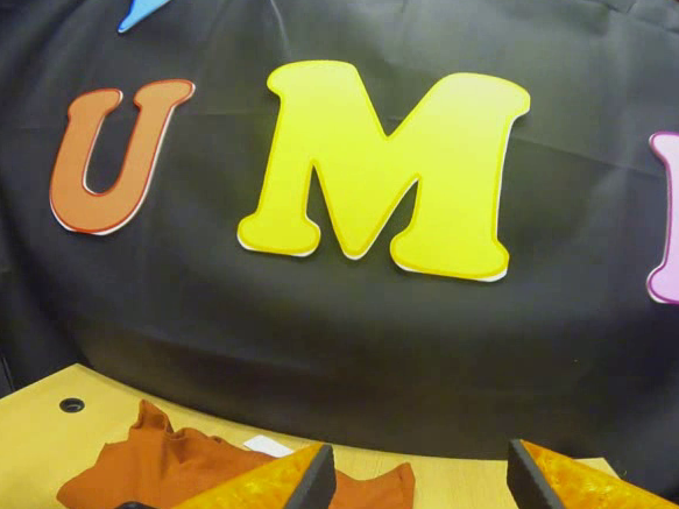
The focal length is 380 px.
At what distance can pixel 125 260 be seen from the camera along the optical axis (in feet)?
1.772

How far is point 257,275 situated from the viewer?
0.498m

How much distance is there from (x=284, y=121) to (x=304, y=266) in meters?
0.228

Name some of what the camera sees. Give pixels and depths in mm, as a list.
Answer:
- garment (189, 472): 415 mm

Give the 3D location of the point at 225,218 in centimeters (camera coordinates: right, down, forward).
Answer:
(-16.1, -5.8, 50.7)

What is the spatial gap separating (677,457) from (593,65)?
2.761ft

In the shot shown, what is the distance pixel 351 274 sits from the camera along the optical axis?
18.59 inches

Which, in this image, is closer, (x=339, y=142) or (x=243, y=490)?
(x=243, y=490)

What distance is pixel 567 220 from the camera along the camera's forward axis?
1.376ft

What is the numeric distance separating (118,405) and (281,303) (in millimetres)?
442

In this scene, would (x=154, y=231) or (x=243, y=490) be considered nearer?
(x=243, y=490)

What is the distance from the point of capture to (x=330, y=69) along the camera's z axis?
19.09 inches

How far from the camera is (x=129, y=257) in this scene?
1.764 ft

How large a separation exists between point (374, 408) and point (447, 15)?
2.290ft

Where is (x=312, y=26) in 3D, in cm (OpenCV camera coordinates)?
(-6.8, -41.3, 49.9)

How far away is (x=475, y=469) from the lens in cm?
48.1

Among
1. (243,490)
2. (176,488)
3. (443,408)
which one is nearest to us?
(243,490)

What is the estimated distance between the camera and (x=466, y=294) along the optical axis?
44.5 cm
